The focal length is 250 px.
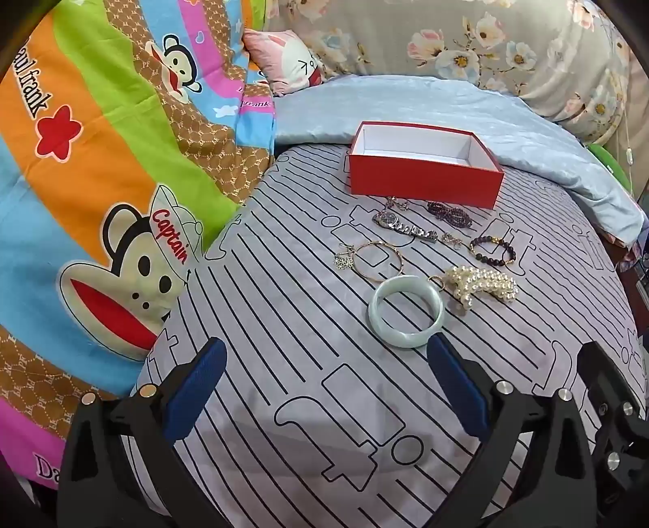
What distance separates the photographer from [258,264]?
288 millimetres

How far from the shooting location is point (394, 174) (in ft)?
1.062

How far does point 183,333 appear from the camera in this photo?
232 mm

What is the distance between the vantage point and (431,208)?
320 millimetres

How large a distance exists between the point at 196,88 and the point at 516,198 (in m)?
0.711

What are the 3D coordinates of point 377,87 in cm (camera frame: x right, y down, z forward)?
(21.3, -71.7, 81.7)

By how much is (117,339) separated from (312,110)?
68.1 centimetres

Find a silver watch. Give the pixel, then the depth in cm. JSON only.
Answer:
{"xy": [406, 228], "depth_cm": 30.4}

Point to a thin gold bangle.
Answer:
[377, 260]

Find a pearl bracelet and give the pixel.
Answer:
(483, 286)

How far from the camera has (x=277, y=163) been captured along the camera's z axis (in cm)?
46.6

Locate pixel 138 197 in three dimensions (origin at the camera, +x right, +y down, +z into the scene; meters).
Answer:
(-0.232, -0.083, 0.240)

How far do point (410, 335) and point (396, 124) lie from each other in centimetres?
40.8

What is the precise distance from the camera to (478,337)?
200 mm

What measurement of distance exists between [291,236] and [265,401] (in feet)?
0.652

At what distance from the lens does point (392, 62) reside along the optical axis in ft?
2.840

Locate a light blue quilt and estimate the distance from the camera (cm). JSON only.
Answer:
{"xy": [467, 118], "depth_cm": 53.3}

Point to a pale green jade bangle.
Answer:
(406,311)

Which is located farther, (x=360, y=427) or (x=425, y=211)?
(x=425, y=211)

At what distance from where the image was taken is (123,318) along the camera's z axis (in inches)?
8.39

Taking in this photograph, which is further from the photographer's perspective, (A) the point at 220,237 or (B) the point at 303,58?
(B) the point at 303,58

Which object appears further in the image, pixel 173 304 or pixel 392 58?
pixel 392 58

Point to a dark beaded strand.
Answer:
[448, 213]
